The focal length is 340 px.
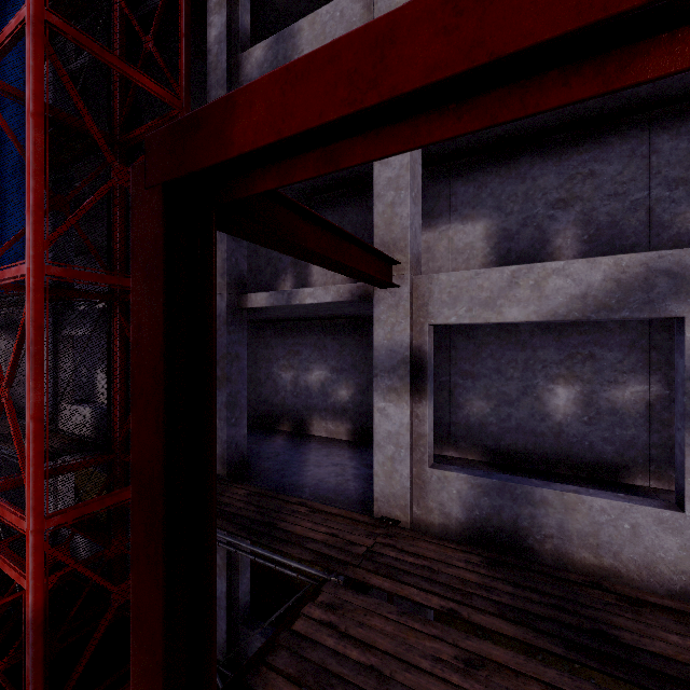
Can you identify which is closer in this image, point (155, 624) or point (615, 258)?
point (155, 624)

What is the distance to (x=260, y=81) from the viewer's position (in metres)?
1.61

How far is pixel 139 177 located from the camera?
6.83 feet

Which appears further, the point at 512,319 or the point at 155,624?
the point at 512,319

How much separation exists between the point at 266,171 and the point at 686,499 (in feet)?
17.8

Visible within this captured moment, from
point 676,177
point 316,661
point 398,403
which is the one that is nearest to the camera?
point 316,661

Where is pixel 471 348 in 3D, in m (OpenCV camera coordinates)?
(3.23, 0.10, 8.79)

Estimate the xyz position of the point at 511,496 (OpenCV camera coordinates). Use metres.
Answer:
(2.29, 2.08, 4.73)

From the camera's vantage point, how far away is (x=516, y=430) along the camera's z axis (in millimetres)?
8289

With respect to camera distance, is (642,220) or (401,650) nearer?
(401,650)

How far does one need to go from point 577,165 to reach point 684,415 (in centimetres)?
628

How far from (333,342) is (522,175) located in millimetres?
6586

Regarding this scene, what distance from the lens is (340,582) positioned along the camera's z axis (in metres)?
3.92

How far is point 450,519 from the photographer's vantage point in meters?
5.14

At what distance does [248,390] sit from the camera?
1259cm

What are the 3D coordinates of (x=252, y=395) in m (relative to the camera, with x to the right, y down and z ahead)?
(-3.34, 1.81, 12.48)

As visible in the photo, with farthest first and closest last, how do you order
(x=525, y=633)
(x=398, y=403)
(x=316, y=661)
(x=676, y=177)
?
(x=676, y=177) > (x=398, y=403) > (x=525, y=633) > (x=316, y=661)

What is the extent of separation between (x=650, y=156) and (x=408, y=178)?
575 cm

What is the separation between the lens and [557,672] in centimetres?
280

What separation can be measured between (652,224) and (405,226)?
5681 millimetres

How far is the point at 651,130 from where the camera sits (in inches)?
279

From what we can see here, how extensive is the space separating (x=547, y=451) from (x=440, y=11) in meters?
8.83

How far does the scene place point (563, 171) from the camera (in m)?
7.82
